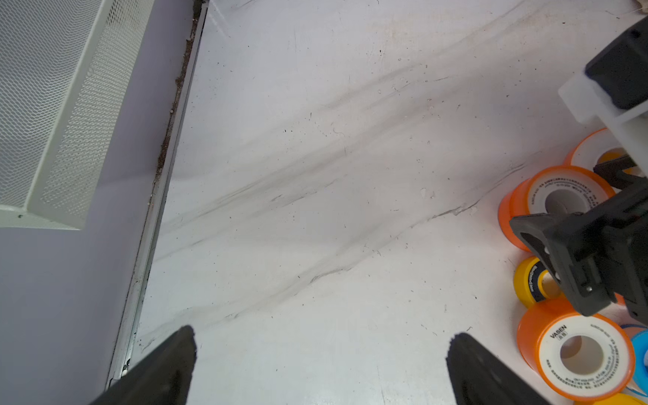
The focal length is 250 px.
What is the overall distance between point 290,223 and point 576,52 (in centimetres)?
40.0

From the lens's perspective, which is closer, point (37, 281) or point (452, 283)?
point (452, 283)

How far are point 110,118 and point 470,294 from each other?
0.372 m

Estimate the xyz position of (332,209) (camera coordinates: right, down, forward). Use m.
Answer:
(0.010, 0.008, 0.308)

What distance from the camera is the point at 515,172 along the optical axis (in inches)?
10.87

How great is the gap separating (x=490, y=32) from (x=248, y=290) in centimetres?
43.9

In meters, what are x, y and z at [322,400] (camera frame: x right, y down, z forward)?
(-0.001, 0.190, 0.255)

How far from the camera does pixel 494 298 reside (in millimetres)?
249

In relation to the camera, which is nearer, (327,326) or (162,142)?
(327,326)

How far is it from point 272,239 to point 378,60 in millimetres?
270

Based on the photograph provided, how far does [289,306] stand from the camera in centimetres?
28.7

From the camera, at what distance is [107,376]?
0.350 m

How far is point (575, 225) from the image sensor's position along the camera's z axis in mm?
147

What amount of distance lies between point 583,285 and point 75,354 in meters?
0.521

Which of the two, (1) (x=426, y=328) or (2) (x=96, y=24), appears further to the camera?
(1) (x=426, y=328)

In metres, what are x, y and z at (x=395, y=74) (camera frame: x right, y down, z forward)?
(0.097, -0.163, 0.340)

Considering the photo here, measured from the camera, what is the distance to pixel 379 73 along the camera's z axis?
345 millimetres

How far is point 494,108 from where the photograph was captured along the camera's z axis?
300 mm

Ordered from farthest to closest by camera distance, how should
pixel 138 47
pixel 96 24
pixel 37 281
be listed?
pixel 37 281
pixel 138 47
pixel 96 24

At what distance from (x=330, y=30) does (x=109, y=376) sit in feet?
1.816

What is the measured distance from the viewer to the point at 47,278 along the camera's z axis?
0.298 meters

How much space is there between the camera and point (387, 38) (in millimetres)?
358

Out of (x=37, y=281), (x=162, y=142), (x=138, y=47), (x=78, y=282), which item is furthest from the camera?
(x=162, y=142)
